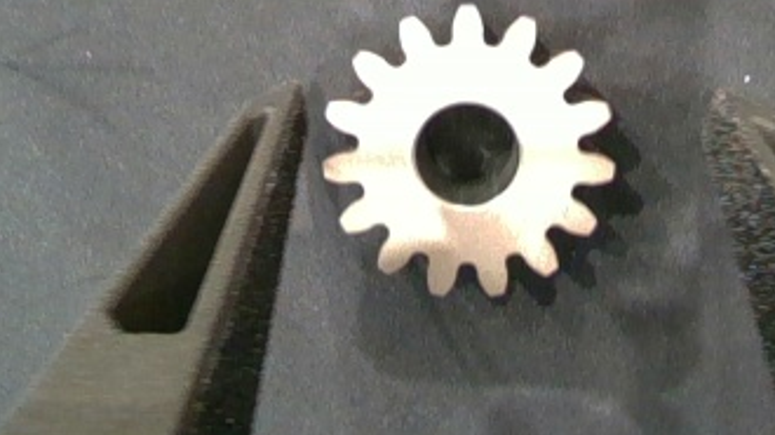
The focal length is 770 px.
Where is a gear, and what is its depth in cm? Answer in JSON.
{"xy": [470, 165], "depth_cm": 13.3}
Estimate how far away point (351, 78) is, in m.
0.134
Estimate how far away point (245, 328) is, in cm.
8.5
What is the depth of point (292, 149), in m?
0.113
